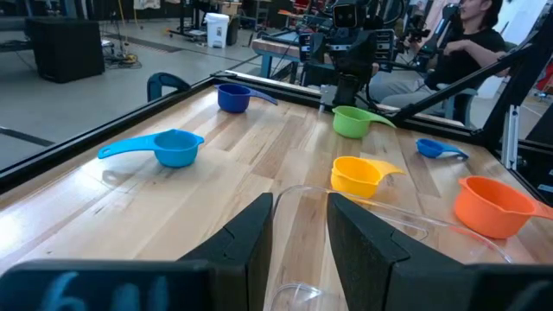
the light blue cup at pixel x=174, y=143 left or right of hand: left
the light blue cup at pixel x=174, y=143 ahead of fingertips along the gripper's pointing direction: 12 in
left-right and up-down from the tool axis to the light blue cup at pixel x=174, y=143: 7 in to the left and 3 in down
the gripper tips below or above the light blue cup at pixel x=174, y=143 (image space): below
